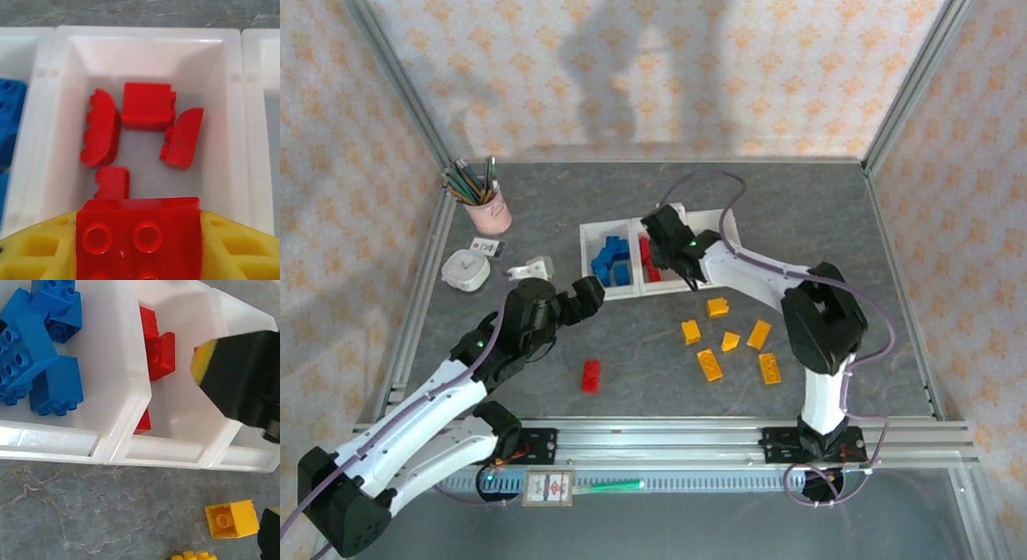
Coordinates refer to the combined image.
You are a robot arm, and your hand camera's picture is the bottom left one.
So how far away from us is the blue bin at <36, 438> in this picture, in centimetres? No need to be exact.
Its depth is about 23 centimetres.
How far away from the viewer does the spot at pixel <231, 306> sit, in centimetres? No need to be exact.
40 centimetres from the camera.
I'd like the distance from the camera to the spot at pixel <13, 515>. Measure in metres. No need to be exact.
Looks like 0.25 metres.
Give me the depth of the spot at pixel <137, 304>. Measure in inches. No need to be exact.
About 11 inches from the camera.
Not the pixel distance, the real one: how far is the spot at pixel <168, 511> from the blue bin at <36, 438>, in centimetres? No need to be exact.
approx 17 centimetres
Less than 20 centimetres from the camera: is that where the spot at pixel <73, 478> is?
Nope.
